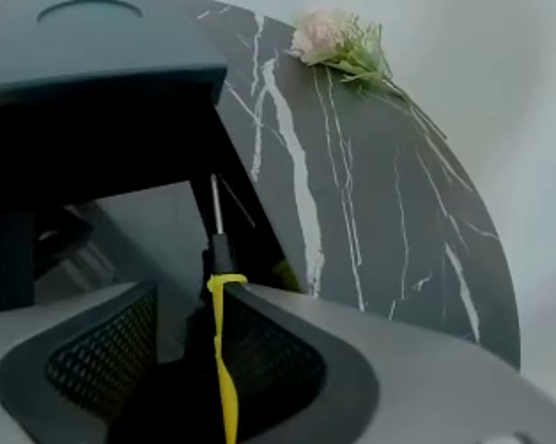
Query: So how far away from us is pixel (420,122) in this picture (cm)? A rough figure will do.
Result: The camera is separated from pixel (420,122) by 34 cm.
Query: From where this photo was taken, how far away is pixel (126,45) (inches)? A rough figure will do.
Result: Looking through the camera, pixel (126,45) is about 4 in away.
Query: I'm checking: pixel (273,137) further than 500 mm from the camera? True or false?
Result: False.
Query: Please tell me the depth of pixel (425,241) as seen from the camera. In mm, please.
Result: From where the picture was taken, pixel (425,241) is about 219 mm away.
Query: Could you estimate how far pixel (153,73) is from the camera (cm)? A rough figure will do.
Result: Pixel (153,73) appears at a camera distance of 11 cm.
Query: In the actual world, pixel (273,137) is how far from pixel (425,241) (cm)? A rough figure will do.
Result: distance from pixel (273,137) to pixel (425,241) is roughly 15 cm
